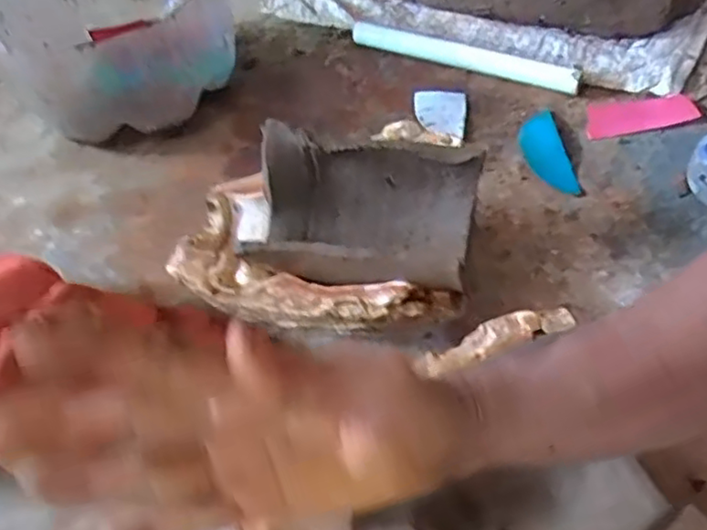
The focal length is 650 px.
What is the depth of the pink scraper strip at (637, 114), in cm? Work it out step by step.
Endpoints: (586, 123), (700, 109)
Real size: about 11.5 cm
Size in the image = sqrt((700 - 586)^2 + (123 - 109)^2) = 115 px
Depth = focal length * real size / size in the image = 650 * 11.5 / 115 = 65.0 cm
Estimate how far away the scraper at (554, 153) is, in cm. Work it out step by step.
Endpoints: (542, 111), (576, 196)
Real size: about 8.9 cm
Size in the image = sqrt((576 - 542)^2 + (196 - 111)^2) = 92 px
Depth = focal length * real size / size in the image = 650 * 8.9 / 92 = 62.9 cm
